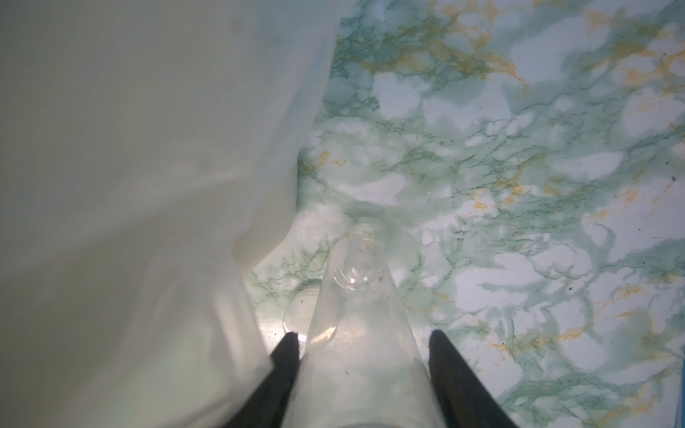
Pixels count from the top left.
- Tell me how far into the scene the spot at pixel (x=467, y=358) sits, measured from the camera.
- ~25.6 cm
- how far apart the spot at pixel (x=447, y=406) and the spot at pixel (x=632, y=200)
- ~30.9 cm
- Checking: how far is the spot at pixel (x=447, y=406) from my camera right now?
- ~7.6 cm
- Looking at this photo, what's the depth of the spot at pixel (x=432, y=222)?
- ~24.4 cm
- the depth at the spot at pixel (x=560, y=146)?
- ~23.8 cm
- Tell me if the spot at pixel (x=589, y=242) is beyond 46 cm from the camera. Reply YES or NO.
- NO
